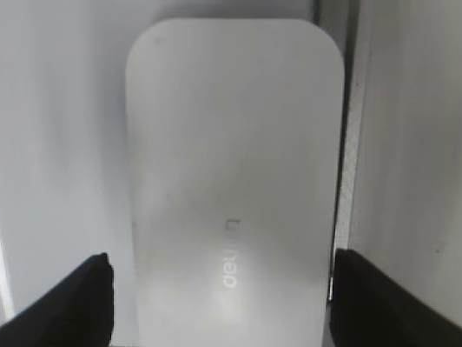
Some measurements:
(1) How far from the tips of my gripper is the eraser at (235, 209) in inches? Answer in a sentence.
Solution: The gap is 0.8 inches.
